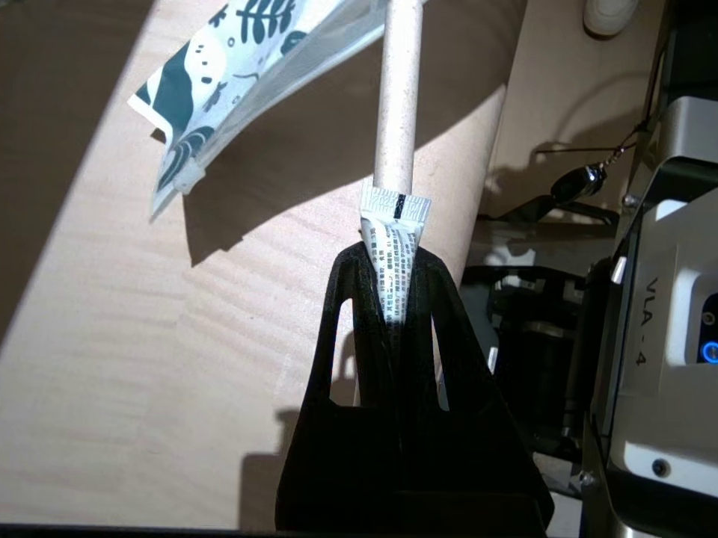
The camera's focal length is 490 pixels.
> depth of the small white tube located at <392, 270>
about 4.2 in
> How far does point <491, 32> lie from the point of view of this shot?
about 11.3 in
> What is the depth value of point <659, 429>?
about 11.5 in
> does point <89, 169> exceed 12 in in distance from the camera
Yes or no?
no
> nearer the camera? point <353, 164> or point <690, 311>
point <353, 164>
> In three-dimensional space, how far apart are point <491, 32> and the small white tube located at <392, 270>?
about 9.3 in
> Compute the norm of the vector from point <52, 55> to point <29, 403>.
about 7.5 in
